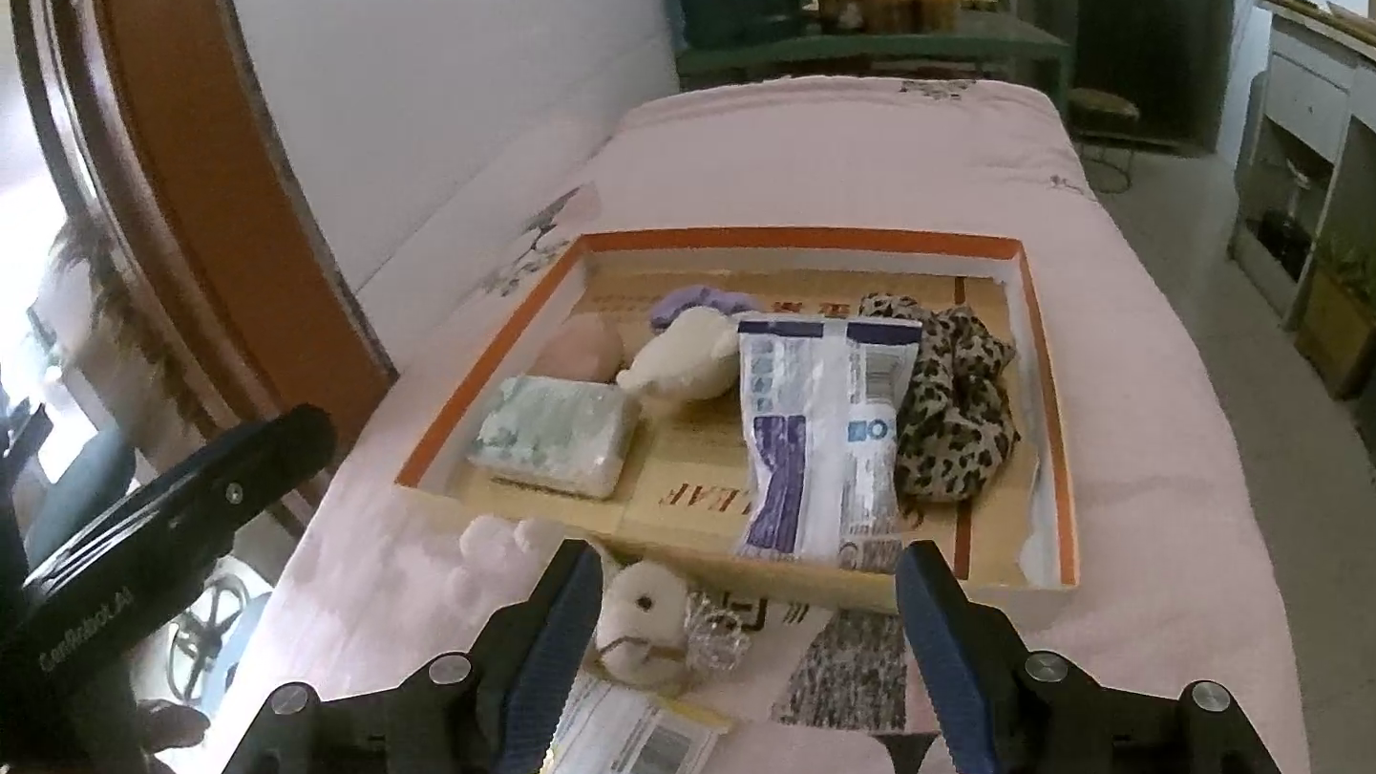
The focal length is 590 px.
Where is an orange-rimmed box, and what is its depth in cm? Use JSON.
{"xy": [681, 500], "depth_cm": 25.9}
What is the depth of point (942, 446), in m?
0.233
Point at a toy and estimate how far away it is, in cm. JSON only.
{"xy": [692, 361], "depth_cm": 25.4}
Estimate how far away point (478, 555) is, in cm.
21.0
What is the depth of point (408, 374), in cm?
36.8
